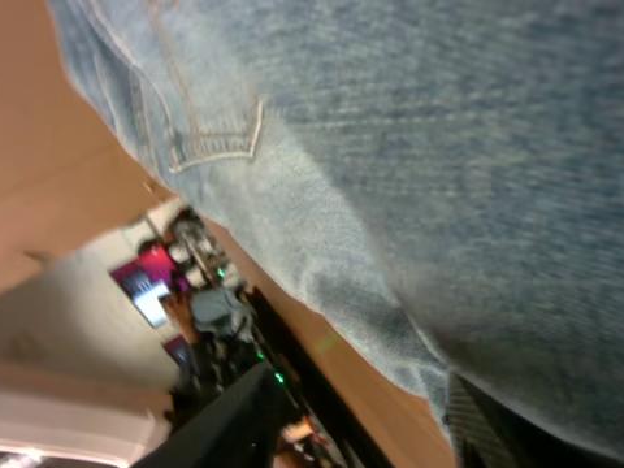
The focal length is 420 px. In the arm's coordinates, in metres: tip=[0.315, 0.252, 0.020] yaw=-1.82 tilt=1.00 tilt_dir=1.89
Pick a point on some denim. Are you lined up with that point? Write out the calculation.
Denim: at (486, 167)
Spot straight below the gripper: (421, 342)
Offset right in the image ~ -0.002 m
Offset up in the image ~ 0.049 m
Image right, in the arm's axes = (cos(yaw), sin(yaw)) = (cos(-1.82), sin(-1.82)) = (-0.247, -0.969)
Image up, in the arm's axes = (-sin(yaw), cos(yaw)) = (0.969, -0.247)
Move = offset right * image right + offset up * image up = -0.002 * (-0.247, -0.969) + 0.049 * (0.969, -0.247) = (0.048, -0.010) m
New position = tip + move = (0.315, 0.252) + (0.048, -0.010) = (0.363, 0.242) m
Length of the move = sqrt(0.048**2 + (-0.010)**2) = 0.049 m
Lined up (within 0.02 m)? 0.049 >= 0.02, so no
